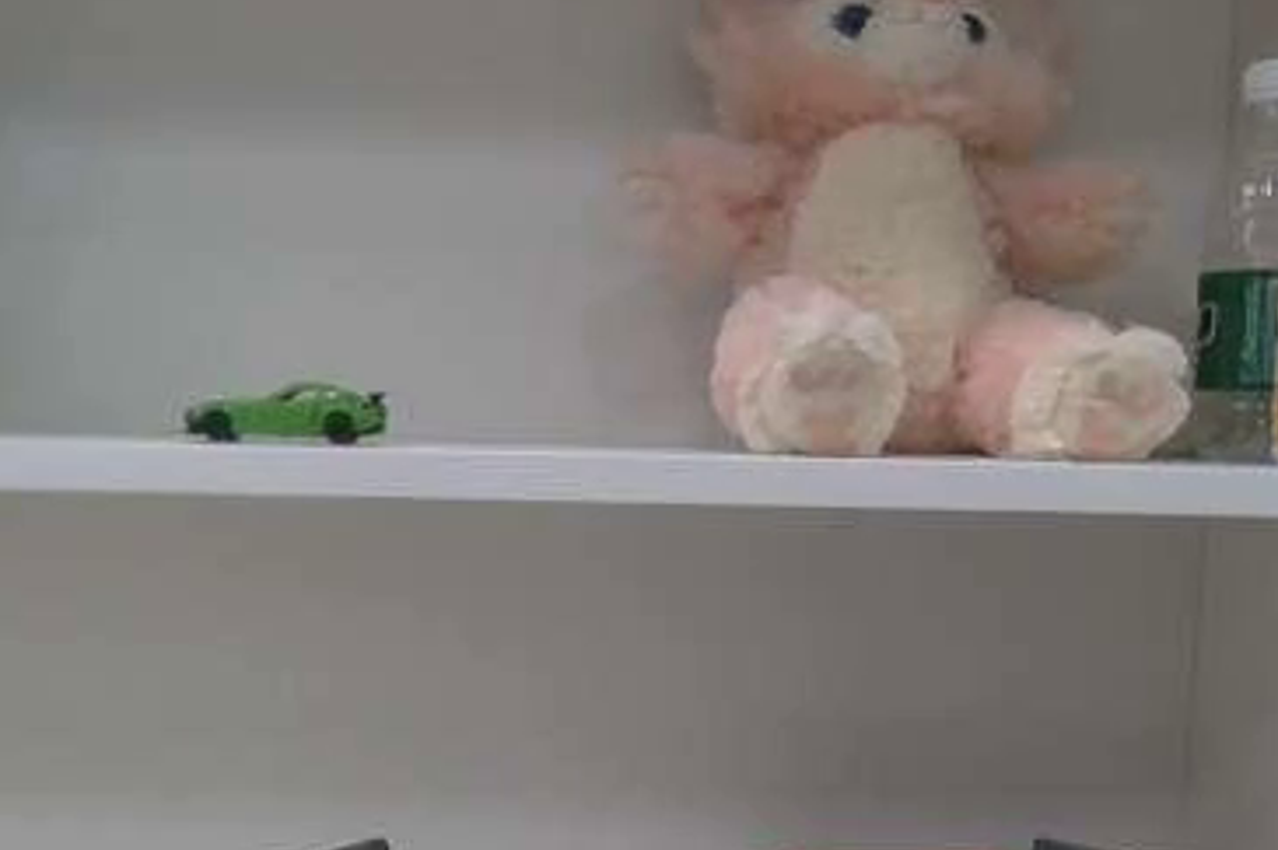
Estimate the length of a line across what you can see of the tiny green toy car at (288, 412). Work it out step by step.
Actual size ≈ 8.1 cm
Edges: (187, 412), (386, 412)
Size in pixels = 386 - 187 = 199 px
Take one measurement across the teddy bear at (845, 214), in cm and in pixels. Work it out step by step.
Actual size ≈ 19.4 cm
Edges: (674, 255), (1069, 161)
Size in pixels = sqrt((1069 - 674)^2 + (255 - 161)^2) = 406 px
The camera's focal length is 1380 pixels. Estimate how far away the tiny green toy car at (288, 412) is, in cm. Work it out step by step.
Distance from the camera = focal length * actual size / size in pixels = 1380 * 8.1 / 199 = 56.2 cm
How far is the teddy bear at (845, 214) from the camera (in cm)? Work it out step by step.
Distance from the camera = focal length * actual size / size in pixels = 1380 * 19.4 / 406 = 65.9 cm
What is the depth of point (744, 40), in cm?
66.0
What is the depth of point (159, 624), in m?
0.752
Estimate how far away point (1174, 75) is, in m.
0.735
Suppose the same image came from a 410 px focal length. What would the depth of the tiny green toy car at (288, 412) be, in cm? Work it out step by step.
Distance from the camera = focal length * actual size / size in pixels = 410 * 8.1 / 199 = 16.7 cm
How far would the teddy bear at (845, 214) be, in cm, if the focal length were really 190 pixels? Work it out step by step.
Distance from the camera = focal length * actual size / size in pixels = 190 * 19.4 / 406 = 9.1 cm
